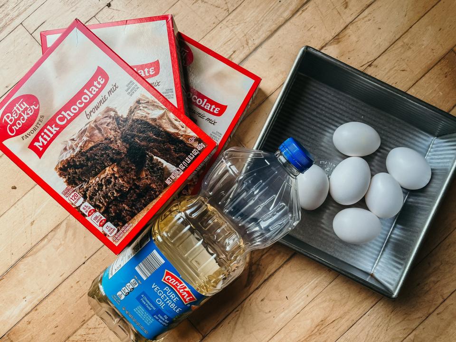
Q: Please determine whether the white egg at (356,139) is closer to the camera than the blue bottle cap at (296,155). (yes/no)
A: no
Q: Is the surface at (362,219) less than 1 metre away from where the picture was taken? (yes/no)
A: yes
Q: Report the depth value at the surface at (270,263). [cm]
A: Maybe 59.5 centimetres.
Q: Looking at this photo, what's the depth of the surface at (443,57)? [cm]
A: Its depth is about 60.0 centimetres.
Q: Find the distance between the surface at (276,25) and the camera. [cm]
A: That's 60.5 centimetres.
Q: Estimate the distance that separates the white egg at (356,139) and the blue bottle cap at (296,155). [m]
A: About 0.127 metres.
